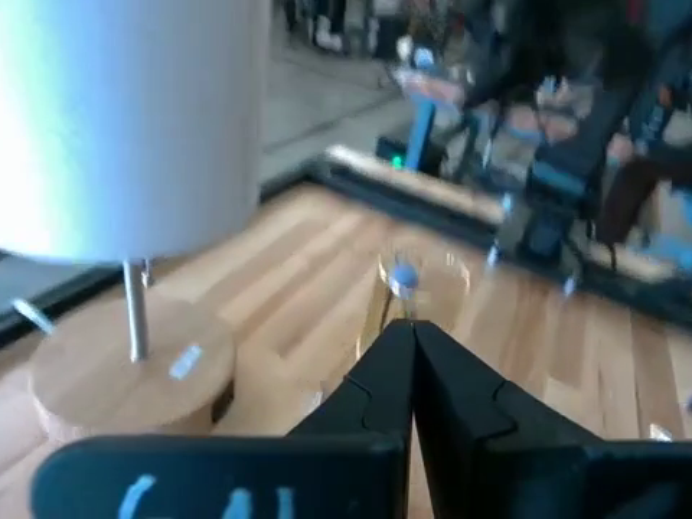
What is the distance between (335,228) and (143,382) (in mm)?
351

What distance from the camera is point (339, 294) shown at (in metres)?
0.514

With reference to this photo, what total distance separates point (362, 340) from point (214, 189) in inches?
9.89

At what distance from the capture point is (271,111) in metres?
3.529

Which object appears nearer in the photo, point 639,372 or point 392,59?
point 639,372

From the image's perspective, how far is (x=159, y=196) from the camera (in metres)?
0.219

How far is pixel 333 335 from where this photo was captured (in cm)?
46.0

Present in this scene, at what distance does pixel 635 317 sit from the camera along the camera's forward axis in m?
0.576

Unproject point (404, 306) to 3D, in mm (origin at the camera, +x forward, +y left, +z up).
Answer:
(377, -48, -38)

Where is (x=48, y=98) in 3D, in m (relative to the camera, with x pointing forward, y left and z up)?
(0.185, 0.113, 0.061)

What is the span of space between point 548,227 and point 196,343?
0.459m

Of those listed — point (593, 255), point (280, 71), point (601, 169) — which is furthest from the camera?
point (280, 71)

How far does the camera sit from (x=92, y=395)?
0.322 m

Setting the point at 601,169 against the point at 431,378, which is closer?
the point at 431,378

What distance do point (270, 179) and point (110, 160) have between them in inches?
19.32

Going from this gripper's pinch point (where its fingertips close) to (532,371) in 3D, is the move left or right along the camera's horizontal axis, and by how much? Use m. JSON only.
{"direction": "right", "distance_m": 0.173}

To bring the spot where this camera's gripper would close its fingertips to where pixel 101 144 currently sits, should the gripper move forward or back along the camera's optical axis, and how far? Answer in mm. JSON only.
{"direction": "forward", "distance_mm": 90}

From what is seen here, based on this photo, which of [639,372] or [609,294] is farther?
[609,294]

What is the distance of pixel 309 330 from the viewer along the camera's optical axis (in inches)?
18.08

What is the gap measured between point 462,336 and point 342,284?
144 millimetres

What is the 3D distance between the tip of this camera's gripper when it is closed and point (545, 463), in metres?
0.066

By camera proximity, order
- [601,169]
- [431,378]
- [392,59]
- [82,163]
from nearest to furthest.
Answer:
[431,378] → [82,163] → [601,169] → [392,59]

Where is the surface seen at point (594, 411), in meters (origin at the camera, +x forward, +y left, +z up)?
(0.427, -0.237, -0.145)

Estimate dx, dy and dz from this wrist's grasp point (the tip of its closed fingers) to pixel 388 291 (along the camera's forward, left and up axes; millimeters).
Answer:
(269, -18, -6)

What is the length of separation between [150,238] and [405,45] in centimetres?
500.1

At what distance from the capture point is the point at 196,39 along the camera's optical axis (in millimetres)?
193

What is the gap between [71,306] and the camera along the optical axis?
426 millimetres
